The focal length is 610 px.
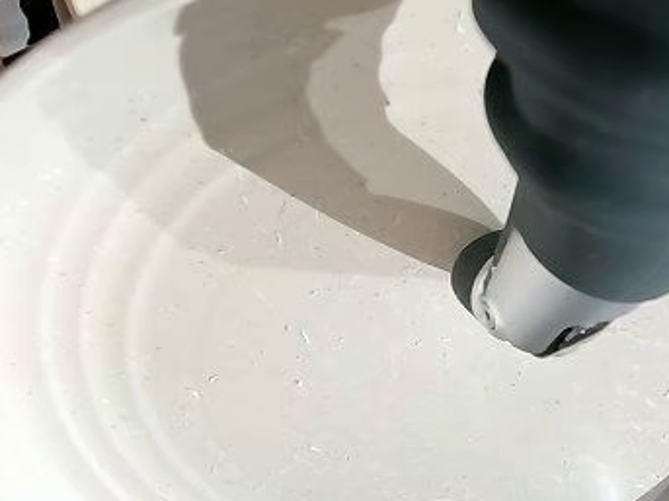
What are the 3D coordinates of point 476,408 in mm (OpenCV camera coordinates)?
(36, 40, 150)

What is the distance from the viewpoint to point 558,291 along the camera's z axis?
0.086 metres

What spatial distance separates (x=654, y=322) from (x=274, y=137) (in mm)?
94

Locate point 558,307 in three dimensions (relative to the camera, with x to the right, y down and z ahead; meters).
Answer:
(0.035, 0.009, 0.092)

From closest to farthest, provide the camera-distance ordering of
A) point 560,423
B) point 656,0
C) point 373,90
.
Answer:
point 656,0, point 373,90, point 560,423

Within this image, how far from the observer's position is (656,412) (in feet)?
0.465

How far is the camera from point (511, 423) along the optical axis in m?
0.150

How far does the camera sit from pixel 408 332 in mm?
143

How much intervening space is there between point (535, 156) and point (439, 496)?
12.3 cm

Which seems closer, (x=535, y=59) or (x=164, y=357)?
(x=535, y=59)

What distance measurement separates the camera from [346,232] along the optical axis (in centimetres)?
13.3

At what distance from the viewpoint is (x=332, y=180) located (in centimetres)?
12.5

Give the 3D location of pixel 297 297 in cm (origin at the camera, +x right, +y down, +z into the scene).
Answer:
(-0.8, 1.1, 14.3)

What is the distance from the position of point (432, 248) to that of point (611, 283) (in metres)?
0.058

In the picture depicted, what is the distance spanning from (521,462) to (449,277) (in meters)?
0.059

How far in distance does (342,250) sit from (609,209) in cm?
7.7

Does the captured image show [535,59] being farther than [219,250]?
No

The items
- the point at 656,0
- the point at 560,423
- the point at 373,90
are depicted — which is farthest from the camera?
the point at 560,423

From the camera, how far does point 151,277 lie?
0.469ft

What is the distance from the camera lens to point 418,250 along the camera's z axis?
13.2cm

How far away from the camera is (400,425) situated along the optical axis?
0.513ft

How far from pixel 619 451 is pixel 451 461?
1.71 inches
